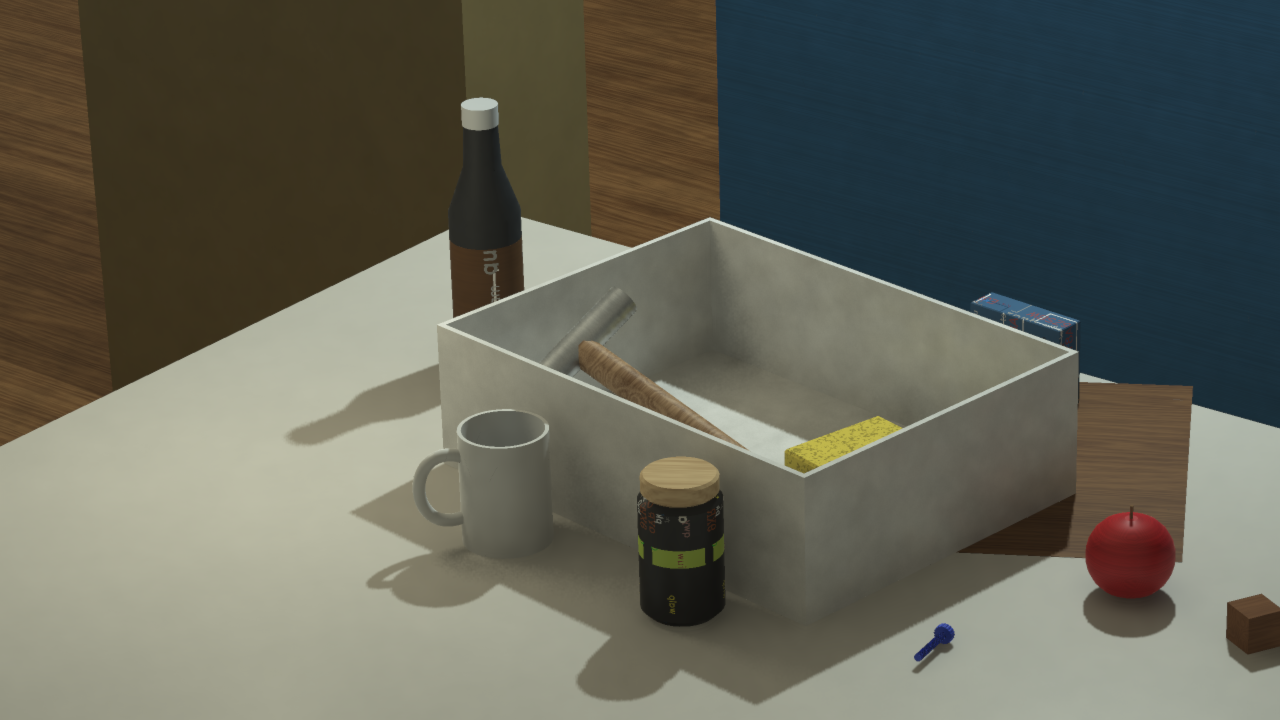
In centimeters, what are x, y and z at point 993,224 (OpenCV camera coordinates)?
(33.2, -12.7, 379.3)

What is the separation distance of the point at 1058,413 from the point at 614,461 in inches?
13.47

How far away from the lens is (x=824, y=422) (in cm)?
324.6

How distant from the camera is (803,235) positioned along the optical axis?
394.6 cm

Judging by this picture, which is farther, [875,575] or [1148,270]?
[1148,270]

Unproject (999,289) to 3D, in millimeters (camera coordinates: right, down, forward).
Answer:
(340, -67, 3815)

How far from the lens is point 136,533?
10.187ft

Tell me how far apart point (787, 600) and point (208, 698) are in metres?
0.426

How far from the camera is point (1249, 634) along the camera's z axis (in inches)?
113.13

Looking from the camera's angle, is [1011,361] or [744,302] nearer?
[1011,361]

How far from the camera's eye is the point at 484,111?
3.271 metres

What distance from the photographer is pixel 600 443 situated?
3.048 m

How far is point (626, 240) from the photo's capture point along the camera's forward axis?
5.563 m

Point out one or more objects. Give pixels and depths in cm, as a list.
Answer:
- mug (497, 484): 302.4 cm
- block (1253, 624): 287.2 cm

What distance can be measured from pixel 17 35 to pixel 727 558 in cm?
364.5

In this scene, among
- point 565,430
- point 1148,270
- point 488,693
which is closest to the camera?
point 488,693

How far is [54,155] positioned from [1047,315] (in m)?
2.931

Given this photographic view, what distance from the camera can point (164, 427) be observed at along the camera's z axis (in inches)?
129.11
